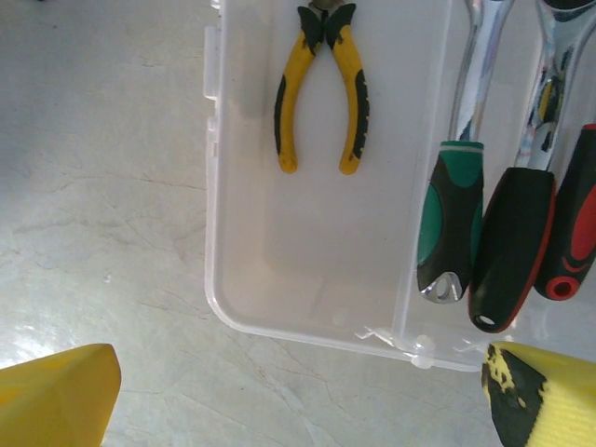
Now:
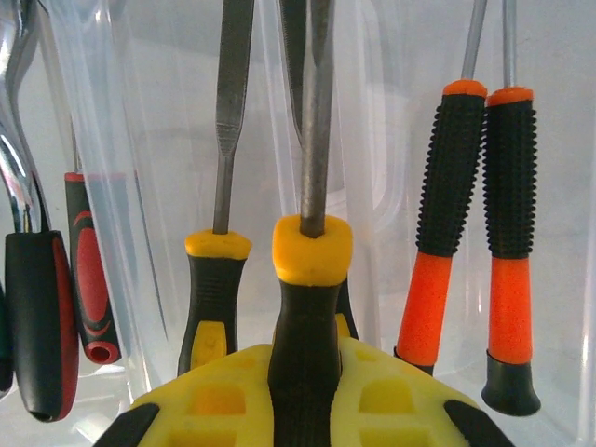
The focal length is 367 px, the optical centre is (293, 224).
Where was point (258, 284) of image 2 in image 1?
hidden
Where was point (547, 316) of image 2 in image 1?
out of view
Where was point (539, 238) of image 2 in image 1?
out of view
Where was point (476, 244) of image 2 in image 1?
out of view
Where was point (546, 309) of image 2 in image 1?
out of view
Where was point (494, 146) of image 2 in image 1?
out of view
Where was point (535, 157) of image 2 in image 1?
out of view
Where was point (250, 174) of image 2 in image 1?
out of view
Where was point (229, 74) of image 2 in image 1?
out of view
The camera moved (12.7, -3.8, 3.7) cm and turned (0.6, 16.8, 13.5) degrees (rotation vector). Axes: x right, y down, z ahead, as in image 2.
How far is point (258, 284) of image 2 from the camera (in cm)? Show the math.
Match in image 1: hidden, so can't triangulate
Depth ≈ 22.1 cm
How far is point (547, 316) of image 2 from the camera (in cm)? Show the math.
Match in image 1: out of view, so can't triangulate
Depth ≈ 25.0 cm
